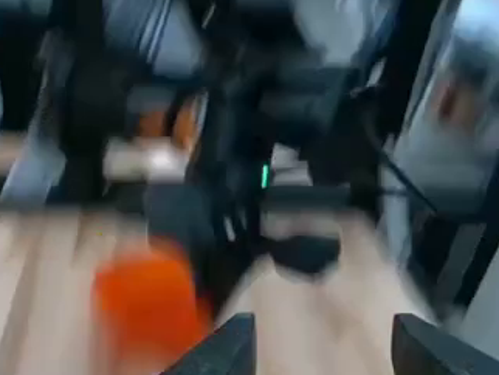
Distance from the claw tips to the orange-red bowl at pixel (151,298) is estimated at 37.2 cm.
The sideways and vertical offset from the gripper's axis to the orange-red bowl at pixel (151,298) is 12.9 cm to the left and 14.5 cm down.
